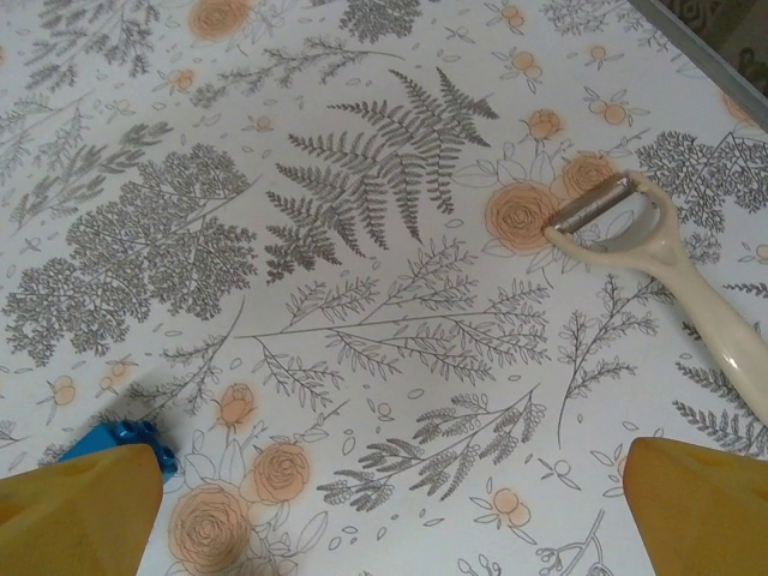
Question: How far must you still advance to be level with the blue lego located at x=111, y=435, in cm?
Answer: ~8.6 centimeters

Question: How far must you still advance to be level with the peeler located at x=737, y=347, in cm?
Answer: ~10.0 centimeters

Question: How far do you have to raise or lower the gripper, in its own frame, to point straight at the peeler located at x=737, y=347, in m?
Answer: down 0.036 meters

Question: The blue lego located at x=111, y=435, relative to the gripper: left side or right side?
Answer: left

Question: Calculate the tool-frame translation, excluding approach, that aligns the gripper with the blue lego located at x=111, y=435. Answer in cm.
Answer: left 12.0 centimeters / down 7.1 centimeters

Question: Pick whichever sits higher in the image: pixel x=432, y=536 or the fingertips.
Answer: the fingertips

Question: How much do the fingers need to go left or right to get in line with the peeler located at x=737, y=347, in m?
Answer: right 0.151 meters

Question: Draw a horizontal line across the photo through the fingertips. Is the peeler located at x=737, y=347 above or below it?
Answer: above

